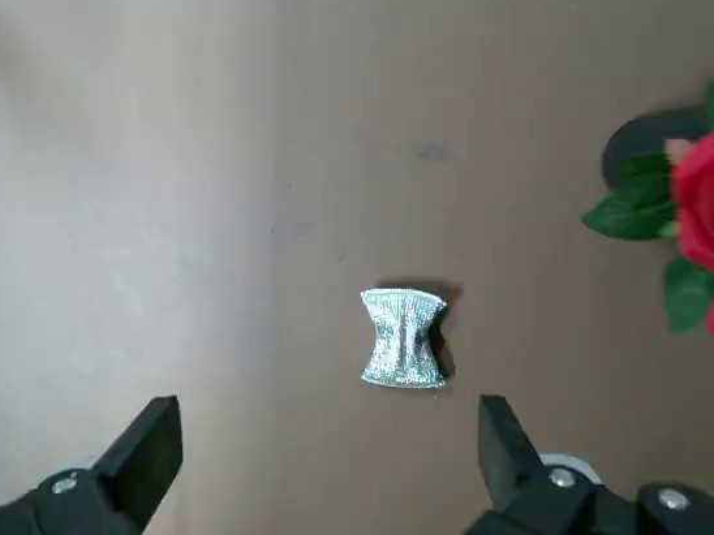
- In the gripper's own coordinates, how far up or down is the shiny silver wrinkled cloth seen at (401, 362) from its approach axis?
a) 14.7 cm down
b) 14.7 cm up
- a)
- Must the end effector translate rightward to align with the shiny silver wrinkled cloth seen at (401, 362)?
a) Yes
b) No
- a)
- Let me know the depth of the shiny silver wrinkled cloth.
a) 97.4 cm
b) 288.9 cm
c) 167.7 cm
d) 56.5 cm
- d)
